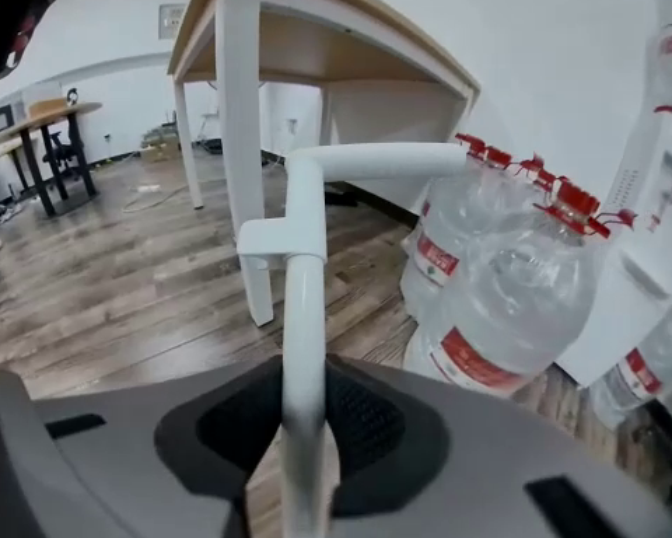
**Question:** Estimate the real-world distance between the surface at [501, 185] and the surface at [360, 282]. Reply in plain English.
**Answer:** Measured in 3D, the distance from the surface at [501, 185] to the surface at [360, 282] is 0.508 m.

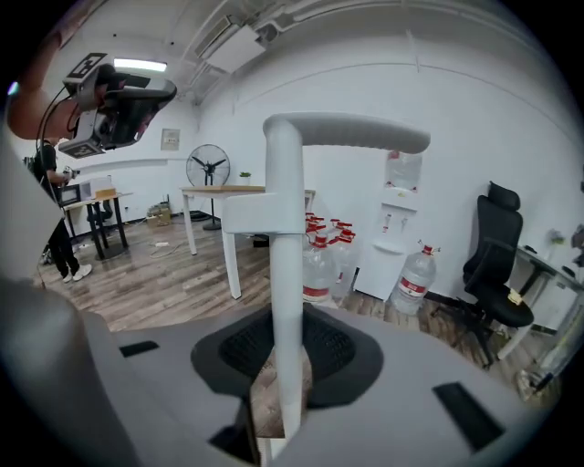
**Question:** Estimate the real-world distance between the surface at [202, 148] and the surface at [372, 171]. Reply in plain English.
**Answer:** Measured in 3D, the distance from the surface at [202, 148] to the surface at [372, 171] is 2.362 m.

